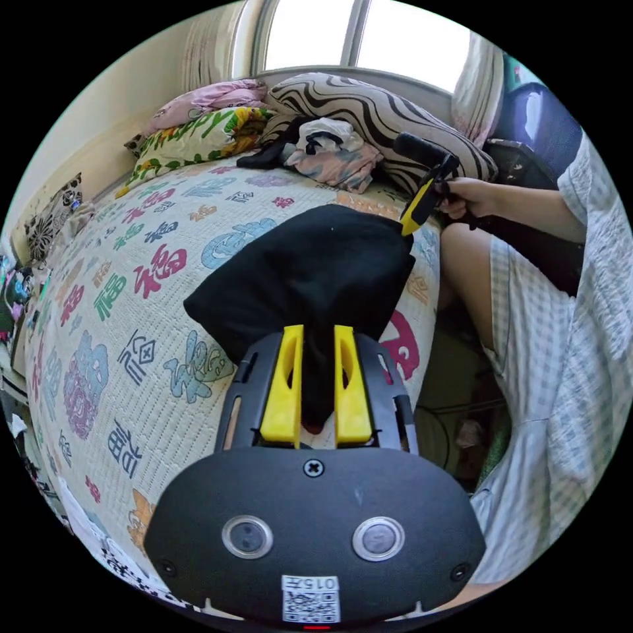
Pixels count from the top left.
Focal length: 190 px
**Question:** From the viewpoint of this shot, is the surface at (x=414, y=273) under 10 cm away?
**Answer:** nope

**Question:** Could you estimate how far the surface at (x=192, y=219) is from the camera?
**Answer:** 35.4 cm

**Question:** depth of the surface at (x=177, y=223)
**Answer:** 34.6 cm

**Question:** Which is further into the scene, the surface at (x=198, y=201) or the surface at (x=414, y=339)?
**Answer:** the surface at (x=198, y=201)

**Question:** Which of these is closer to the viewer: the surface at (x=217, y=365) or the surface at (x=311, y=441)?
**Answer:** the surface at (x=311, y=441)

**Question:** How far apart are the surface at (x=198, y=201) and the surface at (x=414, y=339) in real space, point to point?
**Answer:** 64.5 cm

